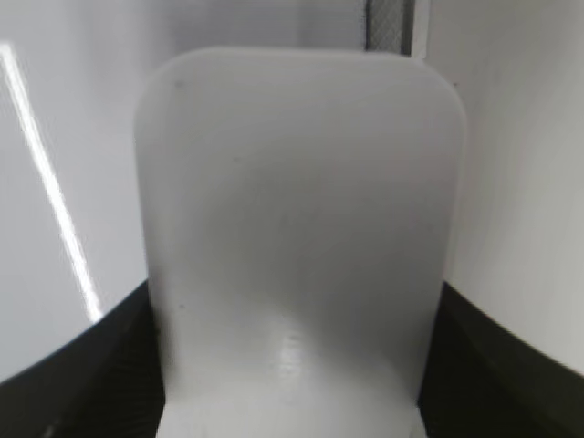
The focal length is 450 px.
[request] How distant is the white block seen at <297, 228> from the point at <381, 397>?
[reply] 4.7 cm or so.
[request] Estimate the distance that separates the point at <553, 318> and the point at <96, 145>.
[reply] They're about 20.5 cm apart.
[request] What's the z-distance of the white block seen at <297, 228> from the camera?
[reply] 8.9 cm, roughly.
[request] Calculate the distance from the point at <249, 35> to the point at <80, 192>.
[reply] Roughly 9.0 cm in a straight line.
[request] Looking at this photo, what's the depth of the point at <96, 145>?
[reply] The point at <96, 145> sits about 16.4 cm away.
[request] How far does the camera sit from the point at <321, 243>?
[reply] About 9.0 cm from the camera.
